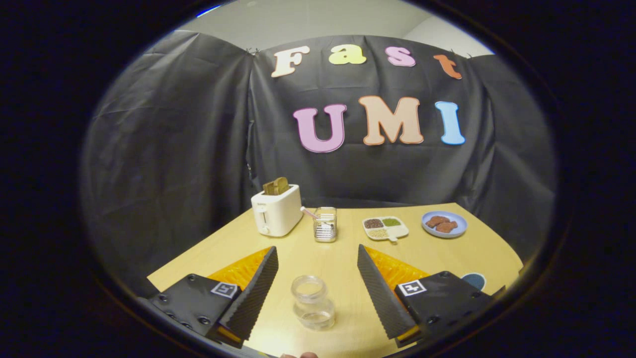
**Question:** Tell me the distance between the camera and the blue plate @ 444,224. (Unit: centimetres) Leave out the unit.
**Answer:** 48.4

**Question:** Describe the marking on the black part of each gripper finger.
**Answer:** a black and white square marker

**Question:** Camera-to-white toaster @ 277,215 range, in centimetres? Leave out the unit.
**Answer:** 48.3

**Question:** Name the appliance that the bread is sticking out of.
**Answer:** the white toaster

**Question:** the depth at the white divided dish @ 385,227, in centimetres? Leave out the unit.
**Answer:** 52.0

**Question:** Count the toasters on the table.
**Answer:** one

